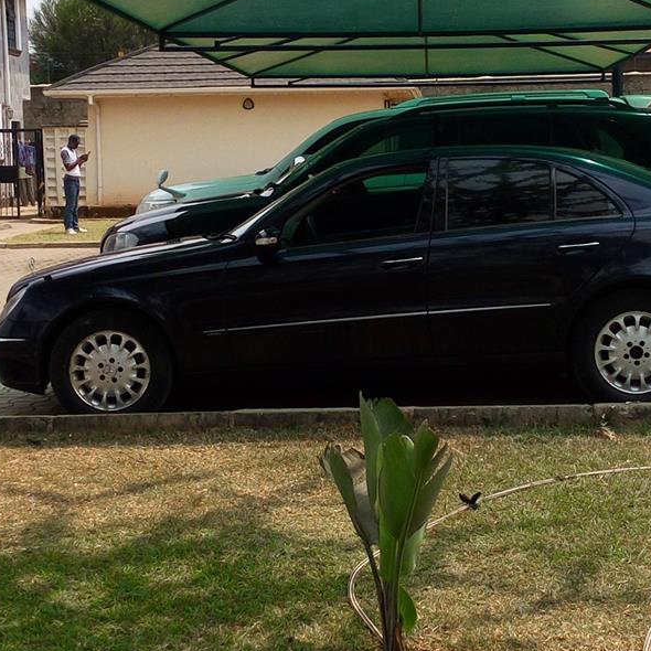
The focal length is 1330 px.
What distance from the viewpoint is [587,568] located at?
5125mm

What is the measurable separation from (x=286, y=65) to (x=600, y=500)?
45.9 ft

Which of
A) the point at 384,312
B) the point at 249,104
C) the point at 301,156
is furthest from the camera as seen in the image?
the point at 249,104

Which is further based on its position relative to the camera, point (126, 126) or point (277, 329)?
point (126, 126)

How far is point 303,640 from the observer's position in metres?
4.51

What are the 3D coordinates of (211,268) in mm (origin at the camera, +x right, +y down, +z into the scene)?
(-682, -341, 7987)

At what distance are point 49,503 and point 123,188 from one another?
958 inches

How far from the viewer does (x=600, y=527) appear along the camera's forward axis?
560 cm

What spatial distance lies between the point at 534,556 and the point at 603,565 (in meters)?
0.28

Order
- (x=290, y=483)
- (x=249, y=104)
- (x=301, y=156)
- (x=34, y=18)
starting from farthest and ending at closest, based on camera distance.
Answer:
(x=34, y=18) → (x=249, y=104) → (x=301, y=156) → (x=290, y=483)

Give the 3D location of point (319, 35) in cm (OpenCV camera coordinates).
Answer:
(-6, -306, 1399)

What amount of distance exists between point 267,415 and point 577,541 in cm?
269

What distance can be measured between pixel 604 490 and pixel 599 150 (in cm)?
518

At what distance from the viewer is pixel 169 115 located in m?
29.8

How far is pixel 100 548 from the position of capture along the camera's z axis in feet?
18.4

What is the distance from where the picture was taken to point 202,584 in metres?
5.09

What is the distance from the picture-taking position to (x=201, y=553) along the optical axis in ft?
18.0

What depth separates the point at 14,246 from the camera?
23338 millimetres

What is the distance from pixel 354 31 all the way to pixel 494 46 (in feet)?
8.61

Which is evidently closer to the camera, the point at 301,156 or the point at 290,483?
the point at 290,483

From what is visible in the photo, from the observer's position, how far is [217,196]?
13577mm

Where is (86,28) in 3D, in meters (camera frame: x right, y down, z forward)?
(-11.50, -14.32, 64.09)

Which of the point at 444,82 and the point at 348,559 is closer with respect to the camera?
the point at 348,559
